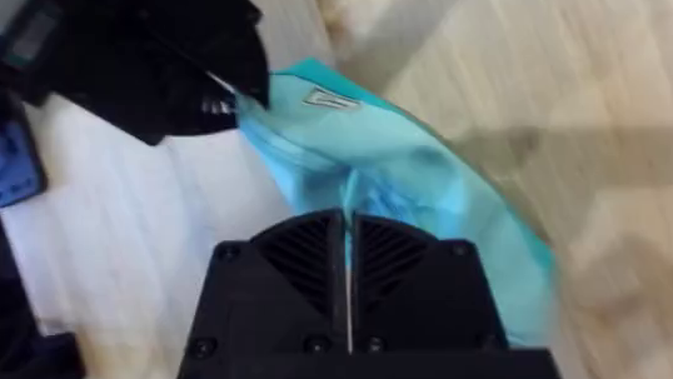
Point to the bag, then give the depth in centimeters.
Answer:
(435, 178), 23.8 centimeters

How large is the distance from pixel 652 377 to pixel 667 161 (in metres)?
0.13

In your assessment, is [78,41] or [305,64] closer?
[78,41]

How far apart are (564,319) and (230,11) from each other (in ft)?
0.87

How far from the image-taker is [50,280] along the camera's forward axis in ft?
1.41

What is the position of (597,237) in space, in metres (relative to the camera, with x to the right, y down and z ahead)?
(0.160, 0.029, 0.279)

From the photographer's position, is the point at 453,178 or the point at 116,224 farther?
the point at 116,224

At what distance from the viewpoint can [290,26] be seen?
1.067 feet

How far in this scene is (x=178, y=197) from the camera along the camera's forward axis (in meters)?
0.37

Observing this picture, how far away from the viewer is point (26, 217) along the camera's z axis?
1.406ft

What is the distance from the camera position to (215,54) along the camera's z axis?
219 millimetres

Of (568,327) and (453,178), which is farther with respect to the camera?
(568,327)

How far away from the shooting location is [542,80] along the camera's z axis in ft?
0.92

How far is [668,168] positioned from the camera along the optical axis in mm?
263

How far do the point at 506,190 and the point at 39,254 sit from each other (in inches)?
16.28

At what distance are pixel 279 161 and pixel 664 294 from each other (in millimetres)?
240

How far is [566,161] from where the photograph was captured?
280mm

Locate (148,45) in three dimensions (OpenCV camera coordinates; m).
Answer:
(-0.084, -0.064, 0.204)
